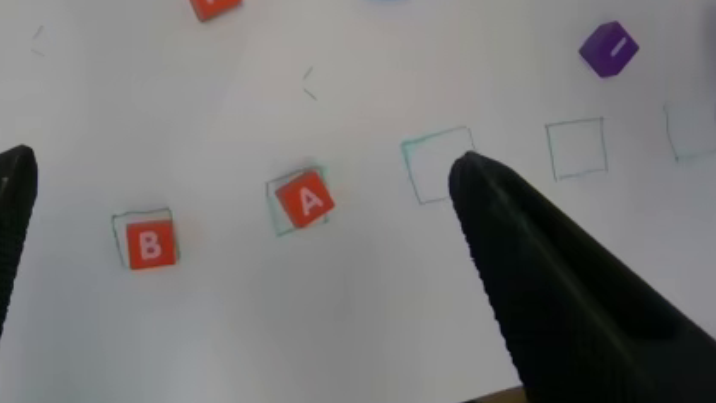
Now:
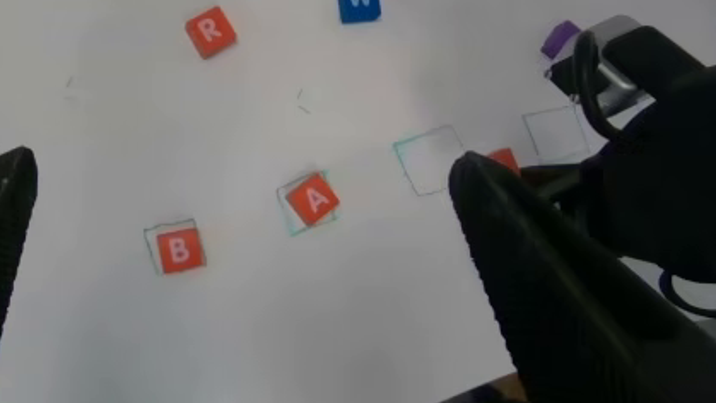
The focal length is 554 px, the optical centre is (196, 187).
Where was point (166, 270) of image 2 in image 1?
[134, 266]
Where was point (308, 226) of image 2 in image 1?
[297, 227]
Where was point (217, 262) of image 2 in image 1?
[193, 260]
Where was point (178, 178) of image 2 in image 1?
[157, 161]
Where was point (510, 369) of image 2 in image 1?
[484, 392]
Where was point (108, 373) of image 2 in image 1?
[60, 370]
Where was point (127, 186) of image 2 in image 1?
[97, 166]
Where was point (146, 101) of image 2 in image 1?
[127, 67]
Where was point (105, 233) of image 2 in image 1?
[67, 217]
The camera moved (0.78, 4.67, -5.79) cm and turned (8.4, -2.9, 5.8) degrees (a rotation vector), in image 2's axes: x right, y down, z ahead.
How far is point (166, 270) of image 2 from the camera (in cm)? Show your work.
Match in image 1: (134, 266)
Lens distortion: small
Corrected for the turn = (134, 266) rotated by (-8.4, 2.9, -5.8) degrees = (173, 355)
Parallax in y = 355 - 270 = 85 px
Pixels from centre = 355 - 187 = 168 px
Depth = (focal length * move down - pixels from centre * move ahead) / parallax = (554 * 4.67 - 168 * (-5.79)) / 85 = (2587.18 - (-972.72)) / 85 = 3559.9 / 85 = 41.9 cm
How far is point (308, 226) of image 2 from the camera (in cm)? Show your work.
Match in image 1: (297, 227)
Lens distortion: small
Corrected for the turn = (297, 227) rotated by (-8.4, 2.9, -5.8) degrees = (337, 299)
Parallax in y = 299 - 226 = 73 px
Pixels from centre = 299 - 187 = 112 px
Depth = (focal length * move down - pixels from centre * move ahead) / parallax = (554 * 4.67 - 112 * (-5.79)) / 73 = (2587.18 - (-648.48)) / 73 = 3235.66 / 73 = 44.3 cm
